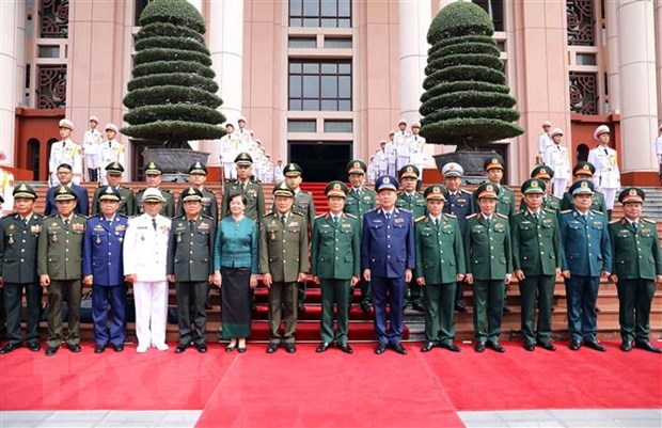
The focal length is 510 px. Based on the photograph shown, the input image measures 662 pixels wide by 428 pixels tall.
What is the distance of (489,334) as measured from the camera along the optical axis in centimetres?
568

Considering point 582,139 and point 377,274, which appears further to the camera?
point 582,139

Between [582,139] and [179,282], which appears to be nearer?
[179,282]

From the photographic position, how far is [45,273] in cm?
561

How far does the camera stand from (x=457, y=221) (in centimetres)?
606

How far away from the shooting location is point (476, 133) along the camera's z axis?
9.91m

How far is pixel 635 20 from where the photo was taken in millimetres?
14641

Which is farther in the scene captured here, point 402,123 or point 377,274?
point 402,123

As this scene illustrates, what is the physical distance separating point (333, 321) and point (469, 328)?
5.39ft

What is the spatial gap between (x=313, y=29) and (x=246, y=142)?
950cm

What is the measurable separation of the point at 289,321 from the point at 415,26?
10401 mm

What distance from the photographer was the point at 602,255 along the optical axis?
19.3 ft

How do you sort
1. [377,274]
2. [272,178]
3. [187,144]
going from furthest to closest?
[272,178] > [187,144] > [377,274]

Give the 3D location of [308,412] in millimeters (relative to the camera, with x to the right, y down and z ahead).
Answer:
(-174, 1507, 3857)

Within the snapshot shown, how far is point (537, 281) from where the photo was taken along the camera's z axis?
229 inches

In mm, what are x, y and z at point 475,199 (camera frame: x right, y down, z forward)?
(1833, -189, 6438)

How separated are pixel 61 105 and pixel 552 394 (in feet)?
67.3

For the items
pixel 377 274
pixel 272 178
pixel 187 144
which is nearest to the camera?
pixel 377 274

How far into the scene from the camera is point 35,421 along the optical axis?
370 centimetres

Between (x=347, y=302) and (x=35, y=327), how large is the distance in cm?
350

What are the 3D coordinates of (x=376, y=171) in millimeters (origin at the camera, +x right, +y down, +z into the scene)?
(1447, -1362, 16203)

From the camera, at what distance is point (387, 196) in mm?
5812

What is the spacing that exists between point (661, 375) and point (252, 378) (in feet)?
12.6
